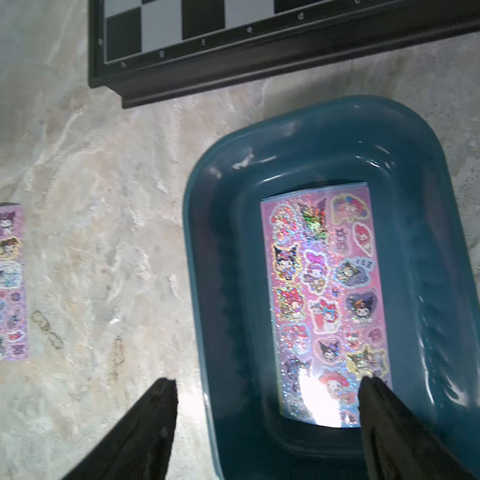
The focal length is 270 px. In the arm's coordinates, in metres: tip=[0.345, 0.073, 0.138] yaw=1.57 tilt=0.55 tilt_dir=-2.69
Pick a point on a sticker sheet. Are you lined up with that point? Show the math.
Sticker sheet: at (328, 299)
Going straight down, the gripper lands at: (303, 310)
Error right in the image ≈ 0.019 m
Error up in the image ≈ 0.009 m
Image right, in the arm's axes = (cos(yaw), sin(yaw)) = (cos(1.57), sin(1.57)) = (0.001, 1.000)
Image up, in the arm's axes = (-sin(yaw), cos(yaw)) = (-1.000, 0.001)
Move = error right × image right + error up × image up = 0.019 × (0.001, 1.000) + 0.009 × (-1.000, 0.001) = (-0.009, 0.019) m
Goal = tip + move = (0.345, 0.073) + (-0.009, 0.019) = (0.336, 0.092) m
Length of the move = √((-0.009)² + 0.019²) = 0.021 m
Lined up (within 0.02 m)? 0.021 ≥ 0.02, so no
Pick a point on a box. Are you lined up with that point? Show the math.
Box: at (453, 291)
Going straight down, the gripper lands at: (303, 310)
Error right in the image ≈ 0.092 m
Error up in the image ≈ 0.023 m
Image right, in the arm's axes = (cos(yaw), sin(yaw)) = (cos(1.57), sin(1.57)) = (0.001, 1.000)
Image up, in the arm's axes = (-sin(yaw), cos(yaw)) = (-1.000, 0.001)
Move = error right × image right + error up × image up = 0.092 × (0.001, 1.000) + 0.023 × (-1.000, 0.001) = (-0.023, 0.092) m
Goal = tip + move = (0.345, 0.073) + (-0.023, 0.092) = (0.322, 0.165) m
Length of the move = √((-0.023)² + 0.092²) = 0.095 m
Lined up (within 0.02 m)? 0.095 ≥ 0.02, so no
